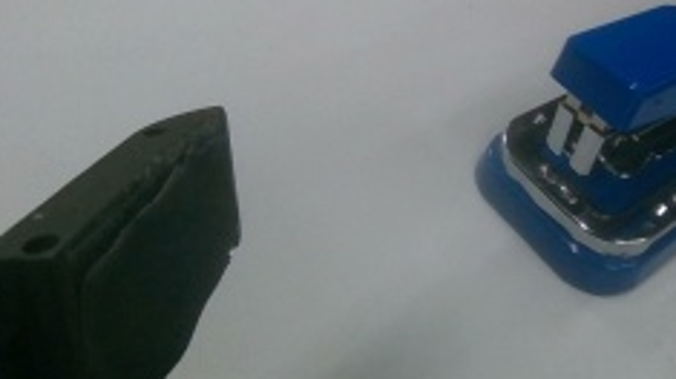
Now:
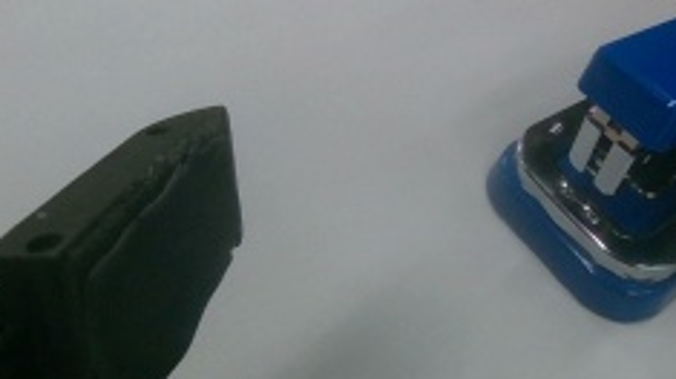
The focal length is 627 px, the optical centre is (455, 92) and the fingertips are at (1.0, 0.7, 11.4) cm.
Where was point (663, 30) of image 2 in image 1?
[631, 21]
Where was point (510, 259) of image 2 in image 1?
[496, 242]
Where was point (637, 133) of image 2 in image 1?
[604, 115]
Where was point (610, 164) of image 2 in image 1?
[583, 145]
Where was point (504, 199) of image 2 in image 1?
[491, 186]
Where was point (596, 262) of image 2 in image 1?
[577, 241]
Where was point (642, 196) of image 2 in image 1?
[616, 176]
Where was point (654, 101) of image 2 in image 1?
[616, 84]
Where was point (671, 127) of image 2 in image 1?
[634, 108]
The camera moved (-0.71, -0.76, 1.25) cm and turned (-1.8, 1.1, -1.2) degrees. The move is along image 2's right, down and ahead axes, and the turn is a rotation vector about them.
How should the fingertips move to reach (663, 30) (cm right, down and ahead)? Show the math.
Match in image 1: (631, 21)
Lens distortion: small
With the camera's turn undone = (631, 21) rotated by (1.8, -1.1, 1.2) degrees = (620, 5)
Shift in x = 620 − 663 = -43 px
Pixels from centre = 620 − 455 = 165 px
Depth = (focal length × move right − pixels from centre × move ahead) ÷ shift = (627 × (-0.71) − 165 × 1.25) ÷ (-43) = (-445.17 − 206.25) ÷ (-43) = -651.42 ÷ (-43) = 15.1 cm
Right of the camera = (x − centre x) × depth ÷ focal length = (663 − 455) × 15.1 ÷ 627 = 5.0 cm
Down from the camera = (y − centre y) × depth ÷ focal length = (30 − 92) × 15.1 ÷ 627 = -1.5 cm
From the fingertips = (right, down, depth) − fingertips = (5.0, -1.5, 15.1) − (1.0, 0.7, 11.4) = (4.0, -2.2, 3.7) cm
Is that point where the fingertips would close? no
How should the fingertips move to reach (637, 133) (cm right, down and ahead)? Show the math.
Match in image 1: (604, 115)
Lens distortion: small
With the camera's turn undone = (604, 115) rotated by (1.8, -1.1, 1.2) degrees = (591, 98)
Shift in x = 591 − 637 = -46 px
Pixels from centre = 591 − 455 = 136 px
Depth = (focal length × move right − pixels from centre × move ahead) ÷ shift = (627 × (-0.71) − 136 × 1.25) ÷ (-46) = (-445.17 − 170) ÷ (-46) = -615.17 ÷ (-46) = 13.4 cm
Right of the camera = (x − centre x) × depth ÷ focal length = (637 − 455) × 13.4 ÷ 627 = 3.9 cm
Down from the camera = (y − centre y) × depth ÷ focal length = (133 − 92) × 13.4 ÷ 627 = 0.9 cm
From the fingertips = (right, down, depth) − fingertips = (3.9, 0.9, 13.4) − (1.0, 0.7, 11.4) = (2.9, 0.2, 2.0) cm
Is that point where the fingertips would close? no
